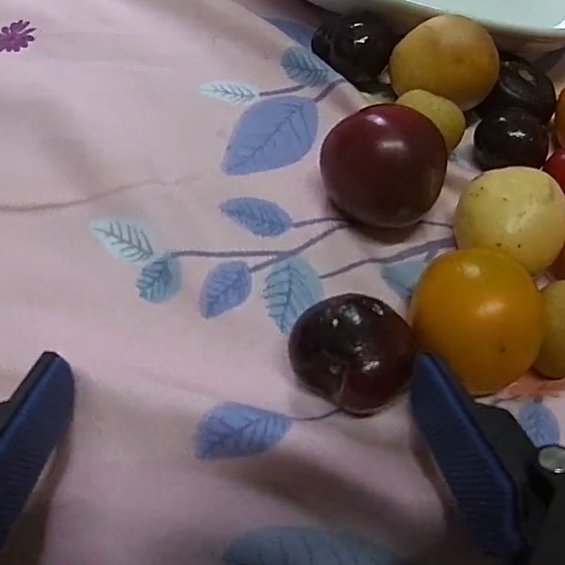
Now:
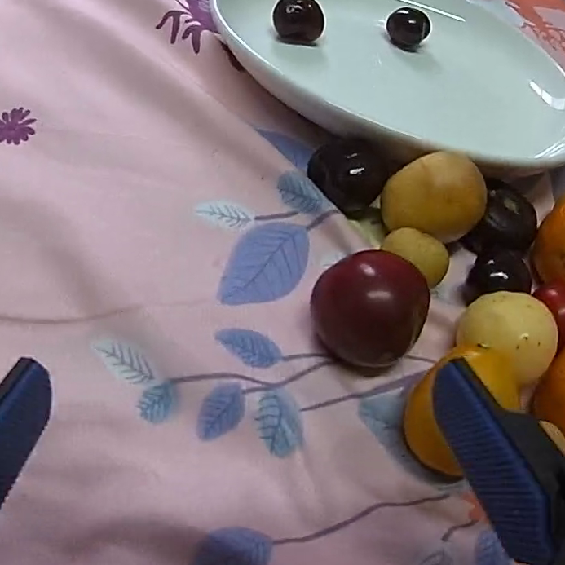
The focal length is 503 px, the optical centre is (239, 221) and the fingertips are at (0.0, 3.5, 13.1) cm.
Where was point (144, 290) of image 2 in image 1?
[146, 168]
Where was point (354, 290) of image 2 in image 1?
[365, 141]
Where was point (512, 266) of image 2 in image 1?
[530, 127]
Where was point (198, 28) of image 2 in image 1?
out of view
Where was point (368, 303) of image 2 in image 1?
[381, 153]
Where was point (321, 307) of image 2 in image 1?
[332, 166]
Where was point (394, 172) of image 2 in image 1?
[400, 39]
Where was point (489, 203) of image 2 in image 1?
[503, 69]
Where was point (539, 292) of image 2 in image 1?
[555, 158]
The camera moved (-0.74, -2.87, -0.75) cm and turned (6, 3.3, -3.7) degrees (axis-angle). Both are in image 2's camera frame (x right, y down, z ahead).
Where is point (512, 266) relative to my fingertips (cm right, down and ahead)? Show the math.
Same point in image 1: (530, 127)
Lens distortion: too large to triangulate
Depth by eye ≈ 18.4 cm
Right of the camera ≈ 11.2 cm
Down from the camera ≈ 1.8 cm
From the fingertips = (right, down, depth) - fingertips = (11.2, 1.8, 18.4) - (0.0, 3.5, 13.1) = (11.2, -1.7, 5.3) cm
Between the fingers? no
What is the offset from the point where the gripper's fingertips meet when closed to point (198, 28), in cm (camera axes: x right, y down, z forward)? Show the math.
Same point in image 1: out of view, so can't triangulate
Depth by eye ≈ 29.7 cm
Right of the camera ≈ -2.6 cm
Down from the camera ≈ -12.1 cm
From the fingertips = (right, down, depth) - fingertips = (-2.6, -12.1, 29.7) - (0.0, 3.5, 13.1) = (-2.6, -15.6, 16.6) cm
Between the fingers? no
